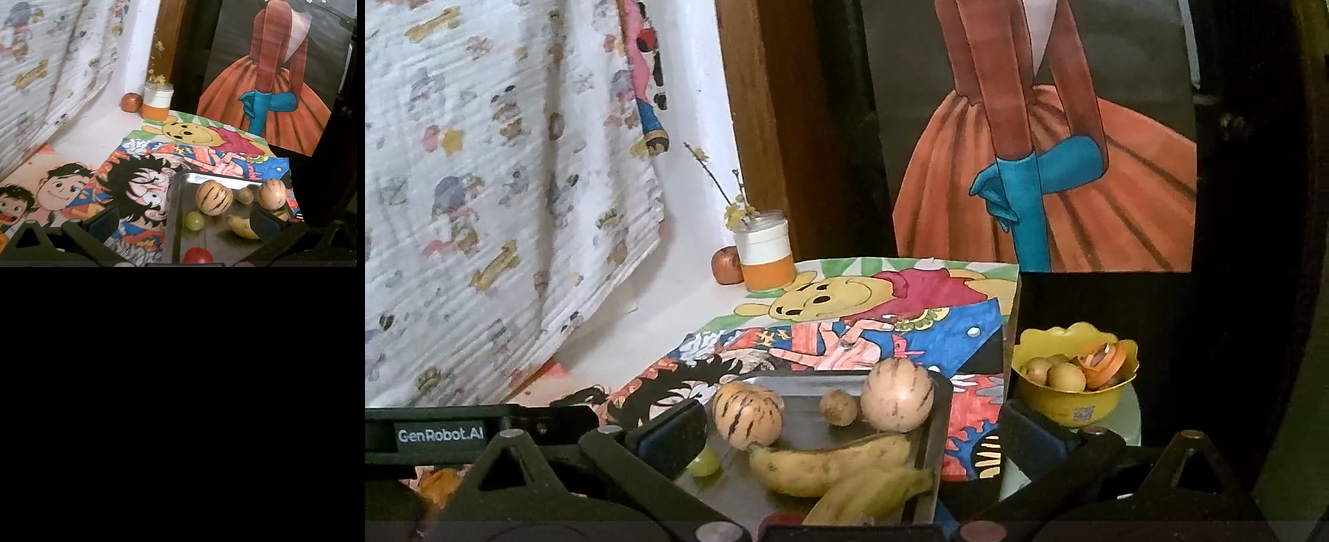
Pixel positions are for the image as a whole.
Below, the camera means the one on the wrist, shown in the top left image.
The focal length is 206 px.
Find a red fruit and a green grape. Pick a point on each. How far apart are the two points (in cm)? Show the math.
Red fruit: at (197, 255), depth: about 20.2 cm
Green grape: at (194, 221), depth: about 25.7 cm
Gap across the image: about 2.3 cm
Depth gap = 25.7 - 20.2 = 5.5 cm
Total distance = sqrt(gap across the image^2 + depth gap^2) = sqrt(2.3^2 + 5.5^2) = 6.0 cm
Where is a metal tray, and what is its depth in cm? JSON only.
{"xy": [179, 187], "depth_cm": 32.8}
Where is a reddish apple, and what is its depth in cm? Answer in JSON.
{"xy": [132, 102], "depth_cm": 58.1}
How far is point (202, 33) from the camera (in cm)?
70.9
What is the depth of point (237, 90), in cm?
79.3
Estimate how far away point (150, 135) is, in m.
0.49
